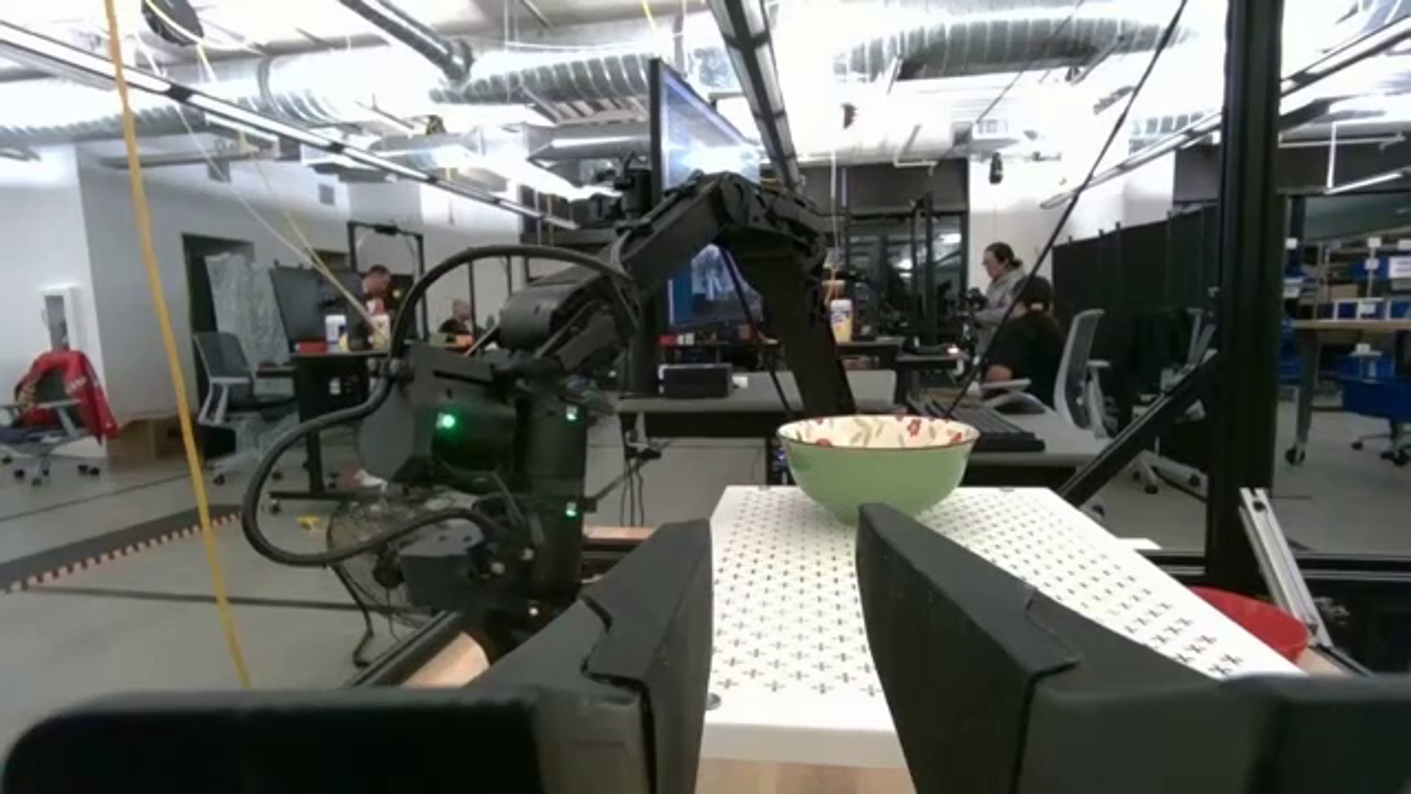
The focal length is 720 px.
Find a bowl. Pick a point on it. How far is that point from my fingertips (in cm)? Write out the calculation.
Where the fingertips would meet: at (776, 529), depth: about 11.0 cm
Bowl: at (865, 459), depth: about 38.9 cm
Ahead = object depth - fingertip depth = 38.9 - 11.0 = 27.9 cm
Right of the fingertips: about 7.4 cm
Down from the fingertips: about 1.1 cm
Straight-line distance = sqrt(ahead^2 + right^2 + down^2) = sqrt(27.9^2 + 7.4^2 + 1.1^2) = 28.9 cm
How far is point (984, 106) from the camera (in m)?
5.19
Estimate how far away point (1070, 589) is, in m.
0.32
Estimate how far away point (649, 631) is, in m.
0.07
